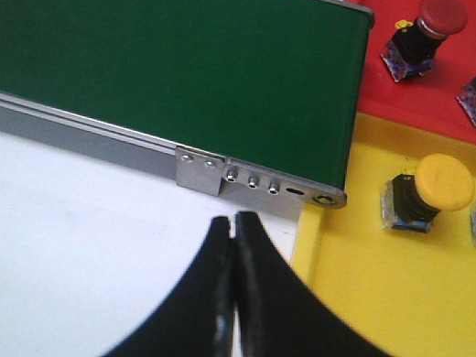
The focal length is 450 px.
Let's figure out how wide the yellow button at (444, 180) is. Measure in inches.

1.4 inches

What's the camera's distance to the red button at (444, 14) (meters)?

0.343 meters

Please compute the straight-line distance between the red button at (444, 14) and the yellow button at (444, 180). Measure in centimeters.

13.5 centimeters

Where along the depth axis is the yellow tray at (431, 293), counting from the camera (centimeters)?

32.4 centimeters

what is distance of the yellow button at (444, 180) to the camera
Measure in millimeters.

285 millimeters

